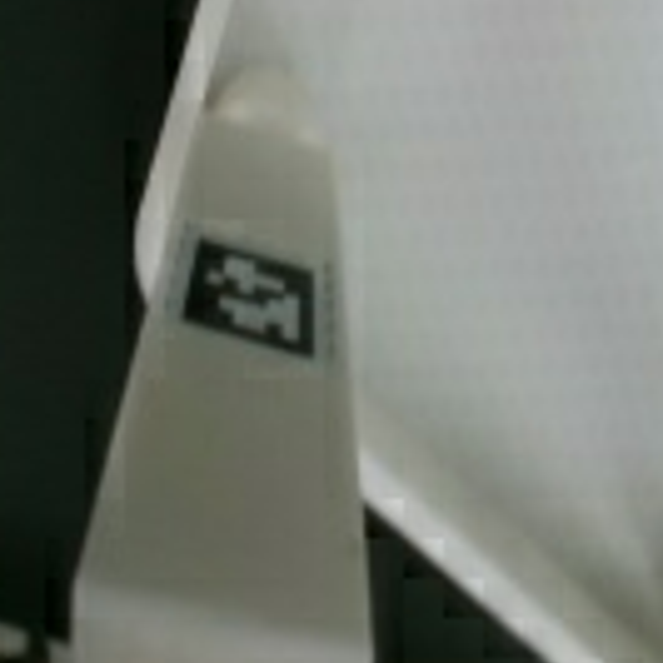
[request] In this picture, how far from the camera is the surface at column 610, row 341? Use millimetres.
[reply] About 229mm.
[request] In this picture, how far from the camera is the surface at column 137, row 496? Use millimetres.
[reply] About 94mm.
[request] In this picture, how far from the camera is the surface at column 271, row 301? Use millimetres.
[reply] About 129mm.
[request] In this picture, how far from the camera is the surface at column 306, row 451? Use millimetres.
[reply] About 107mm.
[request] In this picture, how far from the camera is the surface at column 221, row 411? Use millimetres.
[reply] About 108mm.
